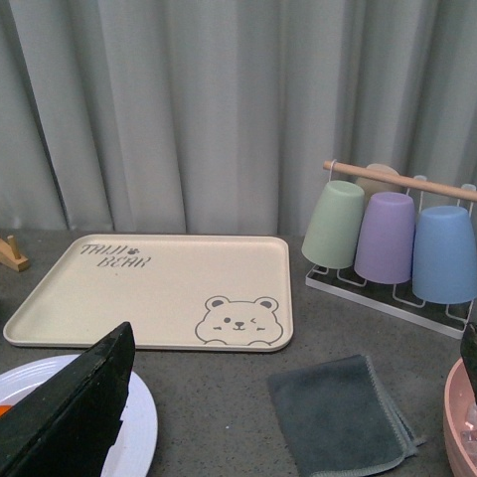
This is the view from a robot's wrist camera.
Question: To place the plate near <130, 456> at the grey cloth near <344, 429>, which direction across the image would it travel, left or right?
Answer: right

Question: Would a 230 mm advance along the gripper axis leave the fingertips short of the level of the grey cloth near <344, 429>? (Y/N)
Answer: N

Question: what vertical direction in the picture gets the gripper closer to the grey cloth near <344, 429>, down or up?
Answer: down

